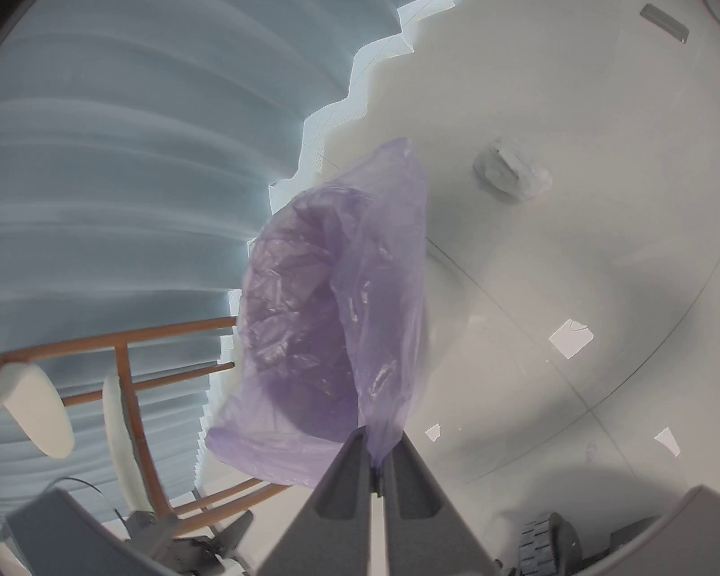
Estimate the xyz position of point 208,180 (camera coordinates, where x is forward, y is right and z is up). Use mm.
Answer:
(435, -327, 235)

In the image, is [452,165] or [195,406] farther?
[195,406]

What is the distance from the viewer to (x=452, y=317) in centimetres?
33.4

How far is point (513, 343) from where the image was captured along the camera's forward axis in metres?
0.276

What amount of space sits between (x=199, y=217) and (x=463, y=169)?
0.532m

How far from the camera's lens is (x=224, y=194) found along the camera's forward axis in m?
0.461

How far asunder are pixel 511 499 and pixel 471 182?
1.743 ft

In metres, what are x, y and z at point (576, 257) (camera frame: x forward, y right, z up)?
(0.226, 0.279, 0.047)

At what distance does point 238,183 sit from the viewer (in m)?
0.490

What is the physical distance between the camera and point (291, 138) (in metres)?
0.477

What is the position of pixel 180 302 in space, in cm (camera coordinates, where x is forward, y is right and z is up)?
(57.9, -51.9, -3.1)

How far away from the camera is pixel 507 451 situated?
26.4 cm

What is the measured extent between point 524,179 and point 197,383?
1203 millimetres

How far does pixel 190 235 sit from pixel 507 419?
2.570ft

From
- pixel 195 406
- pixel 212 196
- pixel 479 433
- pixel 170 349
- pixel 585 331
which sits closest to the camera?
pixel 585 331

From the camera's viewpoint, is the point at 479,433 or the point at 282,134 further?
the point at 282,134

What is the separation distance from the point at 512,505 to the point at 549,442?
148mm

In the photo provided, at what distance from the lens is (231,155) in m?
0.431

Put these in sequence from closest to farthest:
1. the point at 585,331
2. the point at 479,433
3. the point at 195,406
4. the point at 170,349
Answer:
the point at 585,331 < the point at 479,433 < the point at 170,349 < the point at 195,406

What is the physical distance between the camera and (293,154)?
50.1cm

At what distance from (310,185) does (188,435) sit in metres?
1.484

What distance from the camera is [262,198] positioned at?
54.1 centimetres
